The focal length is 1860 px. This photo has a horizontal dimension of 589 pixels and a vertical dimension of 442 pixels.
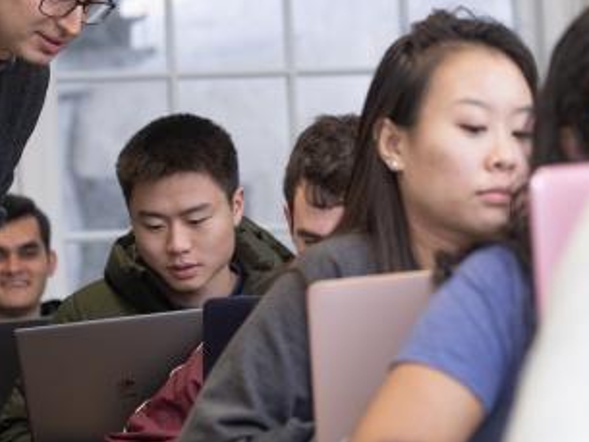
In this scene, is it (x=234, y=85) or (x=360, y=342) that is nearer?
(x=360, y=342)

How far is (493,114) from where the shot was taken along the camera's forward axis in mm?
2400

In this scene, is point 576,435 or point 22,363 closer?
point 576,435

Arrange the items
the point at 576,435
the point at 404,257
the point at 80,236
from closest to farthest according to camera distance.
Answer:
1. the point at 576,435
2. the point at 404,257
3. the point at 80,236

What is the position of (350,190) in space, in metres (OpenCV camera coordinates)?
(0.08, -0.04, 2.57)

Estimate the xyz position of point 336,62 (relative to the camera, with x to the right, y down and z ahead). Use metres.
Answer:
(0.12, -0.46, 5.39)

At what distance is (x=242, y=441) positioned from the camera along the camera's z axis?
233cm

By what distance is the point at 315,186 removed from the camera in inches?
139

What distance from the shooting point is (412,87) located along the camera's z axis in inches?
98.0

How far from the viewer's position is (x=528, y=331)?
1.75 meters

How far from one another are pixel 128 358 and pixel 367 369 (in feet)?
3.72

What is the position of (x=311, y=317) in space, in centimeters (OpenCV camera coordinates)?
(2, 11, 210)

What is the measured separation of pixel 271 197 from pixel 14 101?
94.8 inches

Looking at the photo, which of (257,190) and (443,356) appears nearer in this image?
(443,356)

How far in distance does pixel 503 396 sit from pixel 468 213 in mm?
645

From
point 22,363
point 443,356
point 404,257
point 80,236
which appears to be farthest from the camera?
point 80,236

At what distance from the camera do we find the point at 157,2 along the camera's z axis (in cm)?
529

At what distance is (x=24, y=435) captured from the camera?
3484 millimetres

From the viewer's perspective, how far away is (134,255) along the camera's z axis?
3.90 meters

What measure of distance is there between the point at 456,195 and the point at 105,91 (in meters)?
2.98

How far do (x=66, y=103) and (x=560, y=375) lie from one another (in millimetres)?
4184

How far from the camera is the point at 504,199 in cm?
239

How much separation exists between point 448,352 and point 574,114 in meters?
0.35
